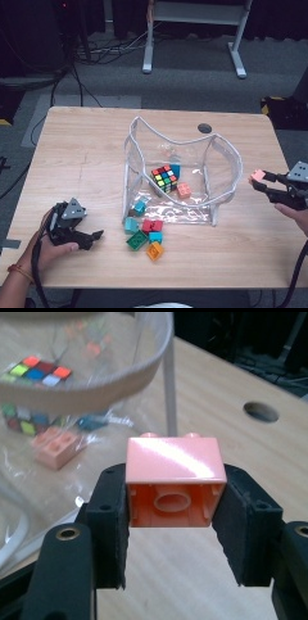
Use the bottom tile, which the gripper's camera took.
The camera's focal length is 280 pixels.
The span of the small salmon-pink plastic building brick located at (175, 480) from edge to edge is 30 millimeters.
